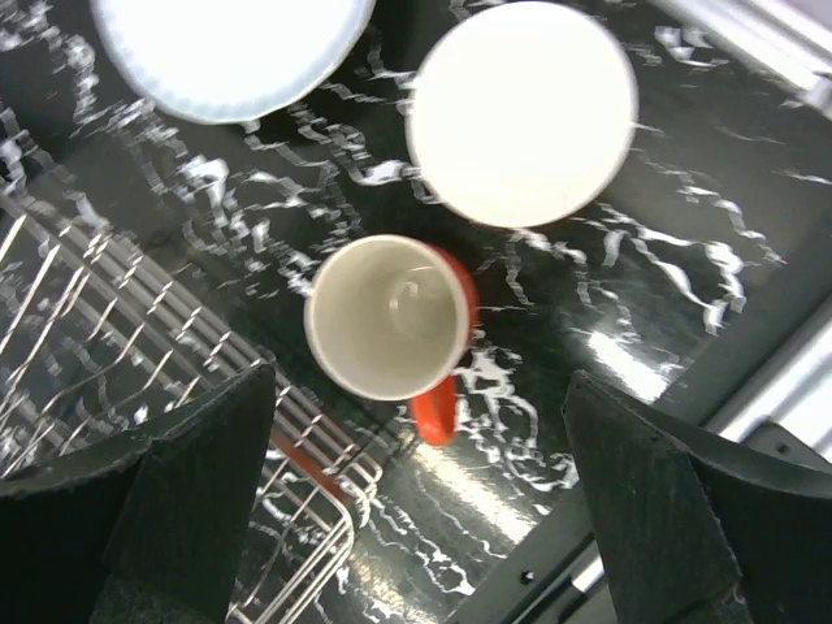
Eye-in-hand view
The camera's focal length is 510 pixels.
Distance between end-effector fingertips and the orange mug, in inches? Distance is 6.9 in.
The dish rack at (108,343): how far in front of the fingers, along the direction the hand points, in inches? 6.8 in along the approach axis.
What's the spacing between the jaw tips and the white plate at (238,59), in inches? Around 11.9 in to the white plate at (238,59).
Which way to the dish rack from the tool tip, left or right? Left, no doubt.
